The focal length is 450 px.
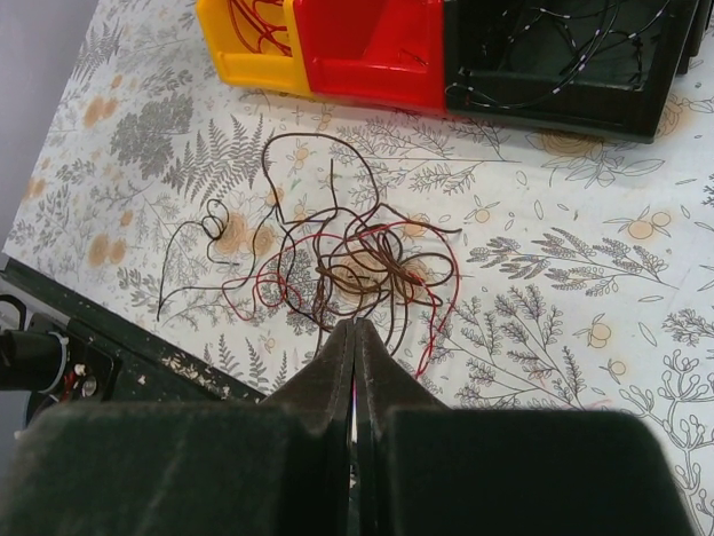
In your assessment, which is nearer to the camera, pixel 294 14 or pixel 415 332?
pixel 415 332

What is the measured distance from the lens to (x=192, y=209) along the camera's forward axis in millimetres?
449

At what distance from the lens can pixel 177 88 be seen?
0.516 meters

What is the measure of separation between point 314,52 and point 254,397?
269 millimetres

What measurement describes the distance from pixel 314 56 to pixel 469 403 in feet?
0.880

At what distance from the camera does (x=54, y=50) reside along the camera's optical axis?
2.323 ft

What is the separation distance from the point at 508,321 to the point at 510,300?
0.041ft

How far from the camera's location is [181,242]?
0.446 meters

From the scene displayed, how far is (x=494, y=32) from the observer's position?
0.286m

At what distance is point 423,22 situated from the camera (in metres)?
0.351

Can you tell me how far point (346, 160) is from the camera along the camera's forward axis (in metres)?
0.362

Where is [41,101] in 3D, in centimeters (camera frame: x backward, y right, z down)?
(-70.7, -49.7, -26.2)

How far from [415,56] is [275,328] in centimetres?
23.8

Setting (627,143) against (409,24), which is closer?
(627,143)

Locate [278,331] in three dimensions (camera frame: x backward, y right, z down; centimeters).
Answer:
(-35.6, -6.2, 5.0)

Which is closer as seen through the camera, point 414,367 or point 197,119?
point 414,367

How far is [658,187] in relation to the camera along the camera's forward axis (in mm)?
244

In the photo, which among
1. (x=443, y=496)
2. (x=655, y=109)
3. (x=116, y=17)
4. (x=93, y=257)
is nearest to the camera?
(x=443, y=496)

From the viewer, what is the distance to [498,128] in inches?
11.84

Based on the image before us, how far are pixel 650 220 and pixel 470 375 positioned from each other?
0.432ft

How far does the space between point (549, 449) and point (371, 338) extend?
0.094 meters

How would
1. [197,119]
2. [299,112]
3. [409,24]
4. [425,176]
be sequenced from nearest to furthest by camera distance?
1. [425,176]
2. [409,24]
3. [299,112]
4. [197,119]

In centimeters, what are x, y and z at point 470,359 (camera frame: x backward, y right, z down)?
(-27.4, 7.0, 5.6)
